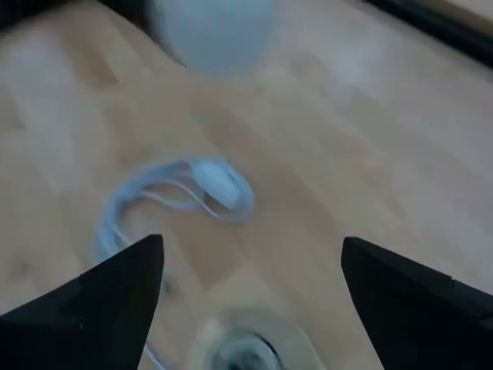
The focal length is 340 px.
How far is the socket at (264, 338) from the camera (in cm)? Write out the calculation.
True span ~ 8.7 cm
Edge pixels: (194, 338), (308, 338)
Span in the image = 308 - 194 = 114 px
Distance = focal length * true span / span in the image = 340 * 8.7 / 114 = 25.9 cm
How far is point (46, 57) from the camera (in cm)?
48.3
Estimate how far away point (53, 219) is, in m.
0.336
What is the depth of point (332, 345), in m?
0.246
